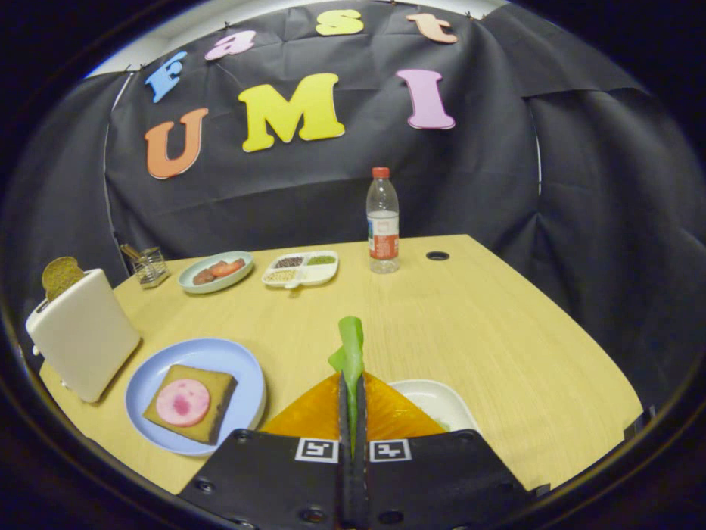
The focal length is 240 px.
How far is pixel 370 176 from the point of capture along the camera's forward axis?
2.444ft

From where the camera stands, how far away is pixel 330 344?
1.028ft

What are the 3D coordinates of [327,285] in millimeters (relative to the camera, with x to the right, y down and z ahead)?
(-50, 45, 475)

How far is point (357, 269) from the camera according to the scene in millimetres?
530

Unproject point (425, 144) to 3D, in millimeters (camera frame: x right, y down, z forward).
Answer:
(235, -457, 687)

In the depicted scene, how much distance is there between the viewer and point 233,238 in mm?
814

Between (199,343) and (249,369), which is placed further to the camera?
(199,343)

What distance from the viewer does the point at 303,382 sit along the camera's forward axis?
248mm

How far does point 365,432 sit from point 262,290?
44.7 centimetres

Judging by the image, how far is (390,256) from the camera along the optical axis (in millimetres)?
486

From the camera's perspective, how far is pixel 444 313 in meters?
0.344

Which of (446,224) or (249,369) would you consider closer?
(249,369)

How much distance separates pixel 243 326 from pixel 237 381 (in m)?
0.143

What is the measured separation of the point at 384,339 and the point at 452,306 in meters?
0.131

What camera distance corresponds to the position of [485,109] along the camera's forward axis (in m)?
0.574

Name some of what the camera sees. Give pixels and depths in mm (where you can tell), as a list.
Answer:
- white toaster (83, 335)
- blue plate (246, 377): 240 mm
- small glass holder (150, 265)
- green leaf (349, 345)
- water bottle (383, 222)
- white tray (435, 400): 195 mm

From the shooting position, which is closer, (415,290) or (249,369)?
(249,369)

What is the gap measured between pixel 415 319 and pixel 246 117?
88.7 cm
